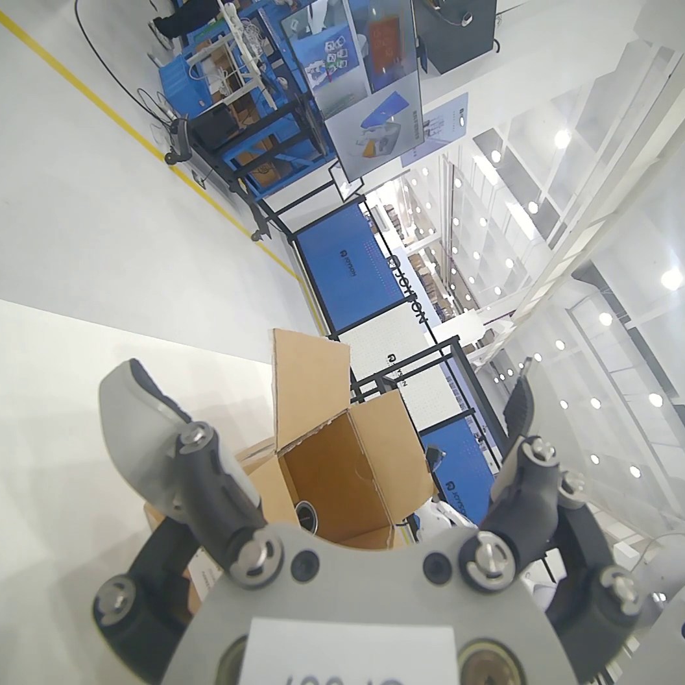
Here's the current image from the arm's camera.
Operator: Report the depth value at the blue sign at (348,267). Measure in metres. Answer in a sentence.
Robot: The blue sign at (348,267) appears at a camera distance of 3.651 m.
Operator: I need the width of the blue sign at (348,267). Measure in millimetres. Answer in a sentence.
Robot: The width of the blue sign at (348,267) is 849 mm.
